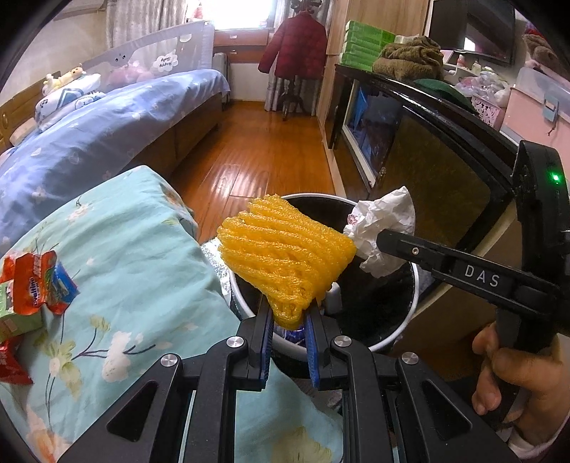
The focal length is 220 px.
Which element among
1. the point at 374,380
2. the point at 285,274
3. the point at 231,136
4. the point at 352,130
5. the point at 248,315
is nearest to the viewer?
the point at 374,380

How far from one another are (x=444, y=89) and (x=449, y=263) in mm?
637

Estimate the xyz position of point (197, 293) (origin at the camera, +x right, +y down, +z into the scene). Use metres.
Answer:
(-0.066, 0.036, 0.146)

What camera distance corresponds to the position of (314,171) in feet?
3.912

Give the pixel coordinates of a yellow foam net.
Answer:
(285, 249)

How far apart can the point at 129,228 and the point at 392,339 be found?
0.262 meters

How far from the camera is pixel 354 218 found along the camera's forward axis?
0.560ft

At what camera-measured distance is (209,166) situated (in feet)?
3.637

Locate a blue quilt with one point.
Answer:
(89, 135)

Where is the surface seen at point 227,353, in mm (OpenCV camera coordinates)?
(-22, 38, 68)

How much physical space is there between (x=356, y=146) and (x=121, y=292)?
34.91 inches

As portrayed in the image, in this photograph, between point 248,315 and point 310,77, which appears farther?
point 310,77

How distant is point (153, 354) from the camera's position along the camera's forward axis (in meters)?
0.112

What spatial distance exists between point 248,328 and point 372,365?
52 mm

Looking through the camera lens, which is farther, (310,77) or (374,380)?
(310,77)

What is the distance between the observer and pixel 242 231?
115mm

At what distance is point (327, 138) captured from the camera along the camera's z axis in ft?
3.795

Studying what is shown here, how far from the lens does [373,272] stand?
0.171 metres

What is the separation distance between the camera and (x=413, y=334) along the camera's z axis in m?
0.382

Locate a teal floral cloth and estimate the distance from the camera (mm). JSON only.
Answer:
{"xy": [143, 256], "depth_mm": 161}
